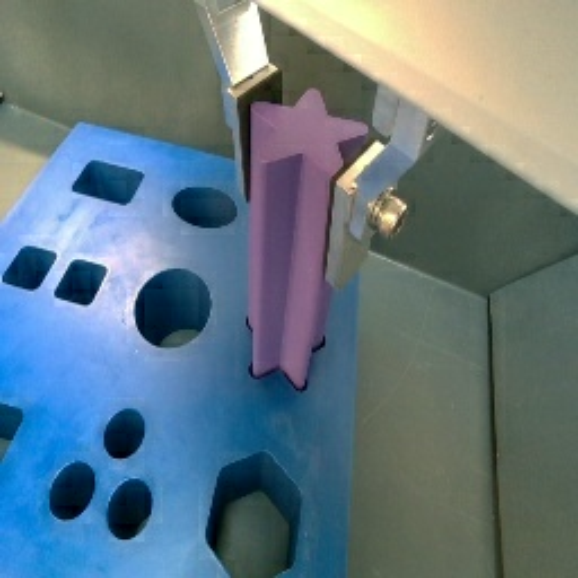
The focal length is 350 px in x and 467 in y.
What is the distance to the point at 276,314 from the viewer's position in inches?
6.27

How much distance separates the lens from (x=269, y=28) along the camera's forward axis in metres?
0.261

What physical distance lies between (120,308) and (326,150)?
140 mm

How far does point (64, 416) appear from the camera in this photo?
0.167m

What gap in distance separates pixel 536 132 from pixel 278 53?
240 mm

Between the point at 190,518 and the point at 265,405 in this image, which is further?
the point at 265,405

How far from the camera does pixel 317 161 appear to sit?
11.4 cm

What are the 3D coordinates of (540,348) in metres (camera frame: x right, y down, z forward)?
(0.179, 0.031, 0.242)

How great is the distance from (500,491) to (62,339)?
264 mm

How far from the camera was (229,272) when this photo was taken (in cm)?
21.9

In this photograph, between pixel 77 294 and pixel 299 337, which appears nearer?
pixel 299 337

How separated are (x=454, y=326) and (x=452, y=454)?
8.3 centimetres

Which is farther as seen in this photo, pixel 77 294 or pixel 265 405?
pixel 77 294

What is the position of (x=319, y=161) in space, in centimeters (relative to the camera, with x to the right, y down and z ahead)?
(1.2, -3.1, 11.4)

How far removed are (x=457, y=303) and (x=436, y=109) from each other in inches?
9.88

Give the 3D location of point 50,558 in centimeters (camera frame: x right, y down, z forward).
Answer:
(-9.2, 8.1, 13.9)

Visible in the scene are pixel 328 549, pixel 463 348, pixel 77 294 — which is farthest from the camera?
pixel 463 348

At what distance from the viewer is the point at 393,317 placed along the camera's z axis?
27.9 centimetres

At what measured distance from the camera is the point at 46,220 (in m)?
0.224

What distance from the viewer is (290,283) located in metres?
0.148

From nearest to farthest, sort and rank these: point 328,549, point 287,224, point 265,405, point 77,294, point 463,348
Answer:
point 287,224 < point 328,549 < point 265,405 < point 77,294 < point 463,348

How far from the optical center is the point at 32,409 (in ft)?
0.546

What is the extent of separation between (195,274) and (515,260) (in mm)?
248
